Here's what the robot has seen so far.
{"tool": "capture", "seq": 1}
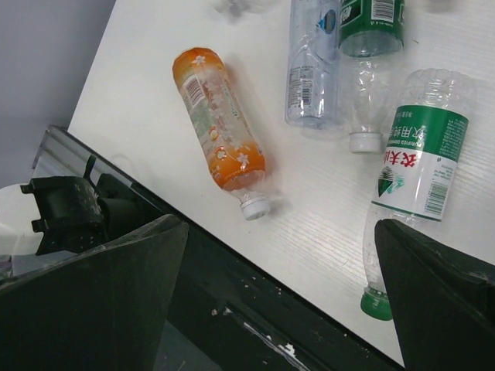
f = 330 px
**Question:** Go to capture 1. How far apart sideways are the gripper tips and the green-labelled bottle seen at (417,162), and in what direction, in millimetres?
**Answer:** right 112 millimeters

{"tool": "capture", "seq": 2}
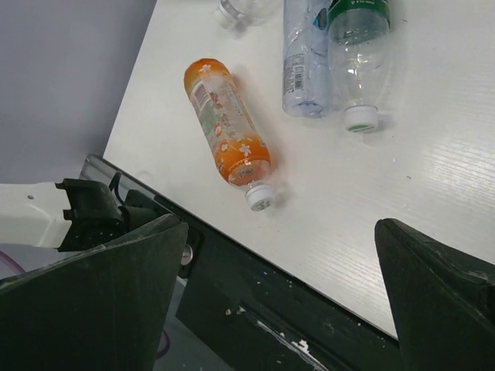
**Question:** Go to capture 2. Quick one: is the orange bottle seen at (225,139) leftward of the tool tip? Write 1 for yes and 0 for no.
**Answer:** 1

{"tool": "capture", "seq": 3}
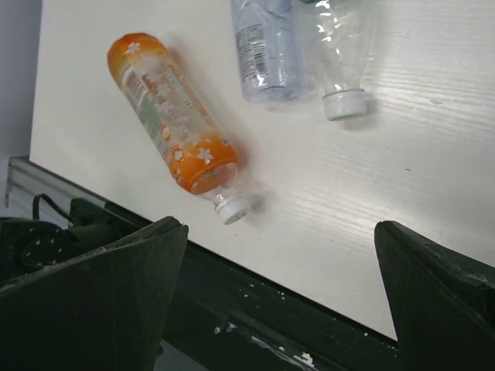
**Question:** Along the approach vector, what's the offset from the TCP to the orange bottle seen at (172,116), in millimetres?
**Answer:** around 167 millimeters

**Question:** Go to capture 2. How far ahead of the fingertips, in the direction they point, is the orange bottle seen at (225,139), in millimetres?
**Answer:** around 202 millimeters

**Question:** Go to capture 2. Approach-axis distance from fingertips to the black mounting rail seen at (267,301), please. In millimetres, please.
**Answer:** around 62 millimeters

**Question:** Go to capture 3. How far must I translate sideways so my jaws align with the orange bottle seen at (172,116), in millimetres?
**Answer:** left 103 millimeters

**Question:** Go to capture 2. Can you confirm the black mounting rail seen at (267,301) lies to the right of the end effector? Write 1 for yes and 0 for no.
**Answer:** 0

